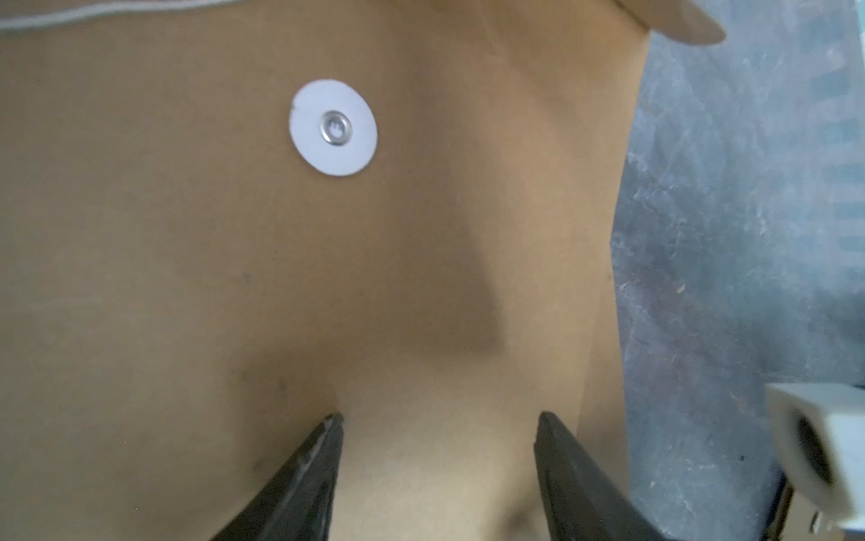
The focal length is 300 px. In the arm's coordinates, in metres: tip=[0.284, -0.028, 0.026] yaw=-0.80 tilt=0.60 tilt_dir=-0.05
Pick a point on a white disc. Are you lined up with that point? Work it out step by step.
White disc: pixel (331, 121)
Spot straight below the gripper: (422, 415)
Offset right in the image ≈ -0.027 m
Offset up in the image ≈ 0.089 m
Image right, in the arm's axes = (cos(yaw), sin(yaw)) = (cos(-0.80), sin(-0.80)) = (0.697, -0.717)
Image up, in the arm's axes = (-sin(yaw), cos(yaw)) = (0.717, 0.697)
Move = offset right * image right + offset up * image up = -0.027 * (0.697, -0.717) + 0.089 * (0.717, 0.697) = (0.045, 0.081) m
New position = tip + move = (0.284, -0.028) + (0.045, 0.081) = (0.329, 0.053) m
Length of the move = sqrt(0.045^2 + 0.081^2) = 0.093 m
Lined up (within 0.02 m)? 0.093 >= 0.02, so no
